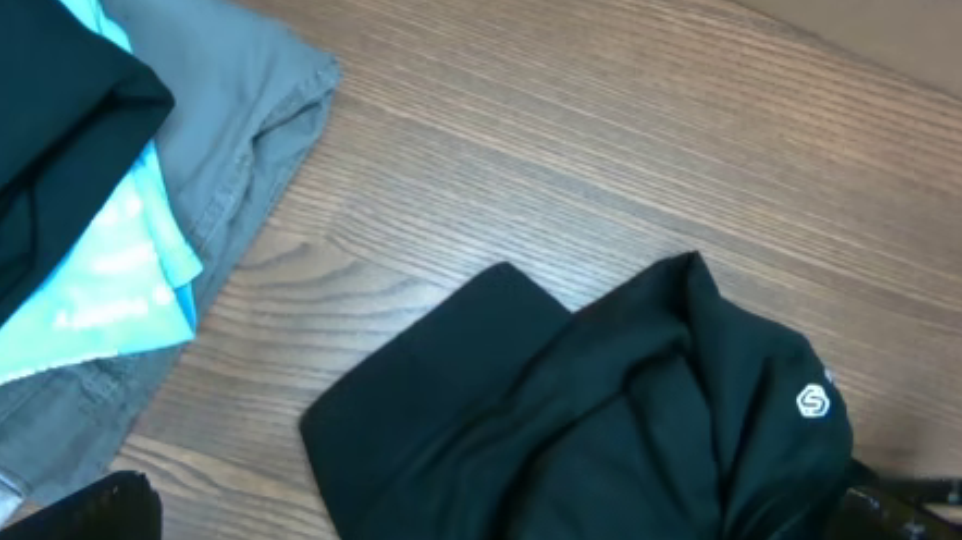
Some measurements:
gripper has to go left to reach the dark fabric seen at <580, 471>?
no
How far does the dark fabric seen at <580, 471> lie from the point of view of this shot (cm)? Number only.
38.2
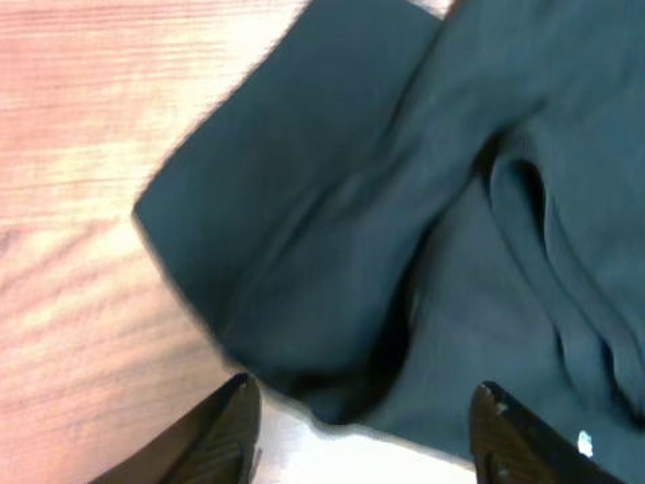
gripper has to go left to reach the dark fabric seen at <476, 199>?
no
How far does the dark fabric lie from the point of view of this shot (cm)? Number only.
19.8
